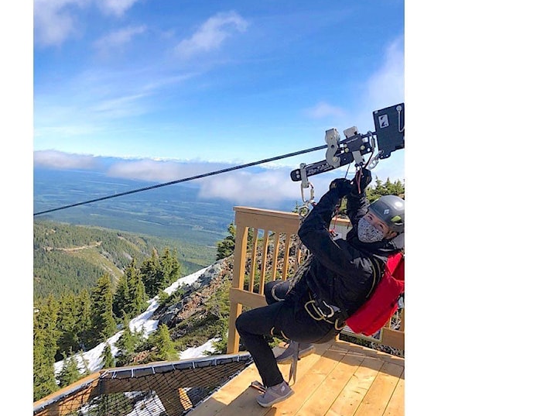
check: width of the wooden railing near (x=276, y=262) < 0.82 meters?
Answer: Nope
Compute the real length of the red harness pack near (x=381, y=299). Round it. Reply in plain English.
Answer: In the real world, the longest dimension of the red harness pack near (x=381, y=299) is about 0.5 meters.
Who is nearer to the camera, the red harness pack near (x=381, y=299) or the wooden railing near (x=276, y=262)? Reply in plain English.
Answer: Checking the red harness pack near (x=381, y=299) against the wooden railing near (x=276, y=262), the one with less depth is the red harness pack.
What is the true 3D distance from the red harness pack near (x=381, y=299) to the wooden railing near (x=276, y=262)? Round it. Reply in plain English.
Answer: Measured in 3D, the distance from the red harness pack near (x=381, y=299) to the wooden railing near (x=276, y=262) is 1.9 meters.
